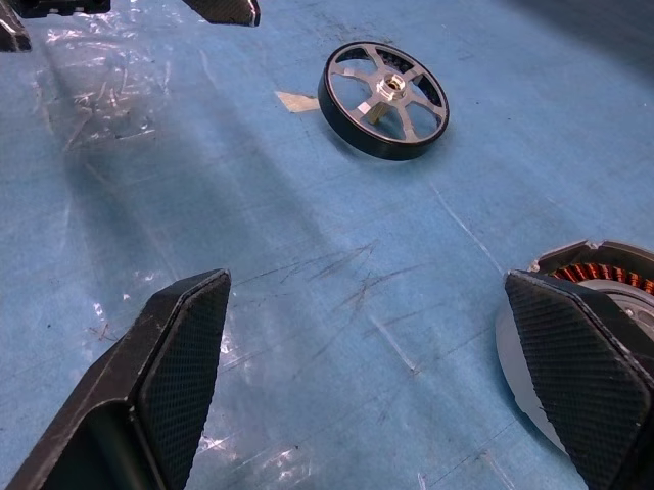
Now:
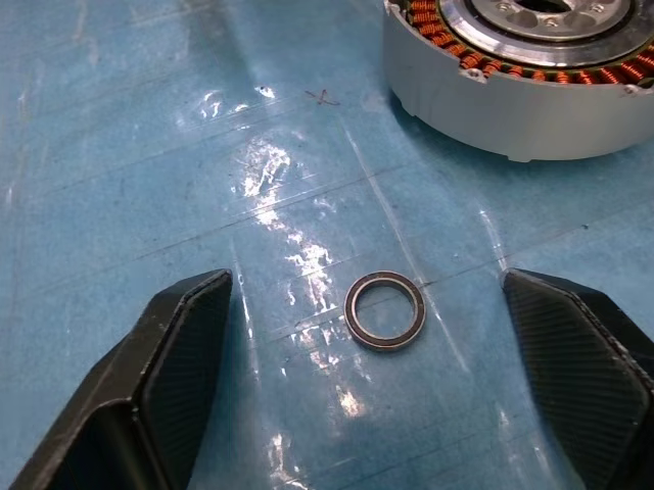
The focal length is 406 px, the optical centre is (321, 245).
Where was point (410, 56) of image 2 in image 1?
hidden
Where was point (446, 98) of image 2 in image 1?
hidden
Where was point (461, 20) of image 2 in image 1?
hidden
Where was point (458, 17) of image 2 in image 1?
hidden
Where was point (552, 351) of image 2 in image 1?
on the gripper
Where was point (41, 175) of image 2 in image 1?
out of view
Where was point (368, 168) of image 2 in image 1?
hidden
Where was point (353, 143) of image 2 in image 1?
hidden
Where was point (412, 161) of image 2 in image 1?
hidden
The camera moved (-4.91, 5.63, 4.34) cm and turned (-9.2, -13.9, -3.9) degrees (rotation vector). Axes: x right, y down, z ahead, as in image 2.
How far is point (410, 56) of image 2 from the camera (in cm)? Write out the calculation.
Match in image 1: hidden, so can't triangulate
Depth by eye ~ 11.0 cm
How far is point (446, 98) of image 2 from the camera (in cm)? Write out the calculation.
Match in image 1: hidden, so can't triangulate
Depth by eye ~ 10.8 cm
